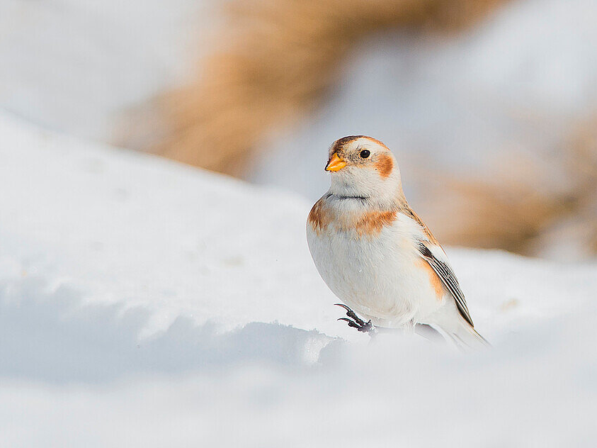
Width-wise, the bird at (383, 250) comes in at 72 millimetres.
